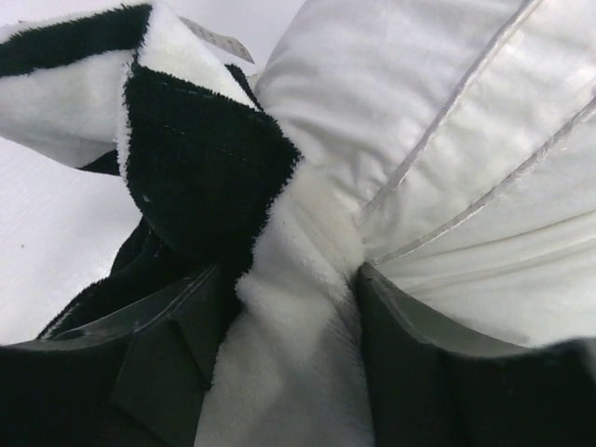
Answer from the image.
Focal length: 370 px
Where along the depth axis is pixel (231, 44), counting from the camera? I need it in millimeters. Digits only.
412
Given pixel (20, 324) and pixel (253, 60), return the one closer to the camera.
pixel (20, 324)
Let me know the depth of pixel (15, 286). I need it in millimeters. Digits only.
335
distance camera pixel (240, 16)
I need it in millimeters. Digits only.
424
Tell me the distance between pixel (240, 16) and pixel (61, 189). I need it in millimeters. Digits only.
274
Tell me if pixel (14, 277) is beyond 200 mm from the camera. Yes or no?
Yes.
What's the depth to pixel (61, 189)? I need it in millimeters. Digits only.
354
